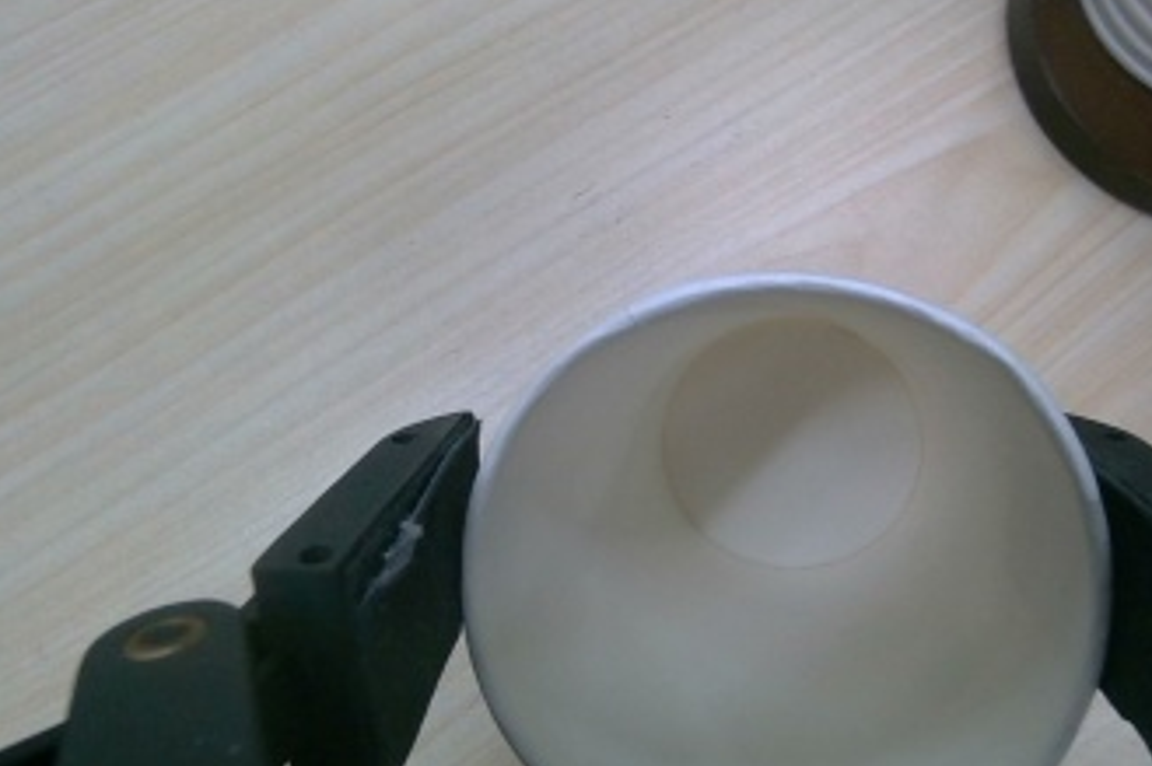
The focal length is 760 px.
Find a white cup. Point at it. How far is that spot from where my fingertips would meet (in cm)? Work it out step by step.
Where the fingertips would meet: pixel (745, 453), depth ~ 11.2 cm
White cup: pixel (803, 680), depth ~ 9.3 cm
Forward = object depth - fingertip depth = 9.3 - 11.2 = -1.9 cm
Right of the fingertips ~ 0.5 cm
Down from the fingertips ~ 2.7 cm
Total distance = sqrt(forward**2 + right**2 + down**2) = sqrt((-1.9)**2 + 0.5**2 + 2.7**2) = 3.3 cm
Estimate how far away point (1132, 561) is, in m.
0.072
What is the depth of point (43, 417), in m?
0.169
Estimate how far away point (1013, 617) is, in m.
0.082
